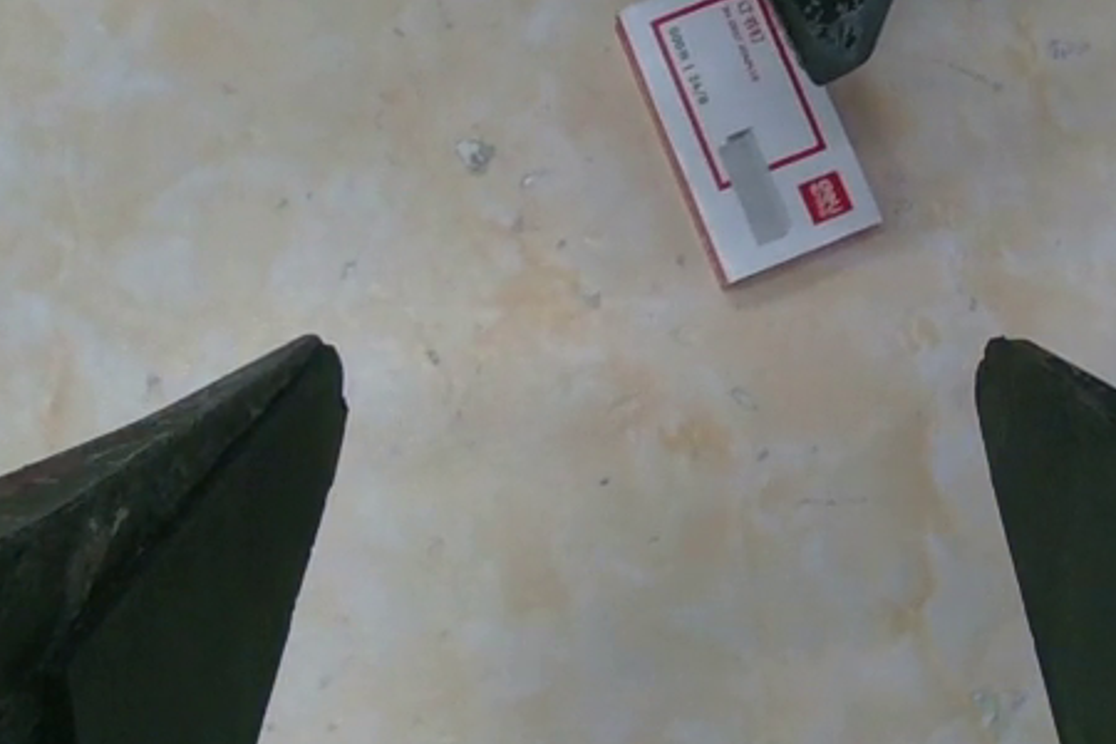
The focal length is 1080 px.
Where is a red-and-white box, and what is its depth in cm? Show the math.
Pixel: (750, 122)
Endpoints: (669, 151), (819, 90)
Size in pixels = √((819 - 669)² + (151 - 90)²) = 162 px
Physical size ≈ 3.7 cm
Depth = focal length · physical size / size in pixels = 1080 · 3.7 / 162 = 24.7 cm
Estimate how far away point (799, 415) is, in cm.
24.6
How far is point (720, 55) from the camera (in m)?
0.248
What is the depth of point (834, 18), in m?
0.195
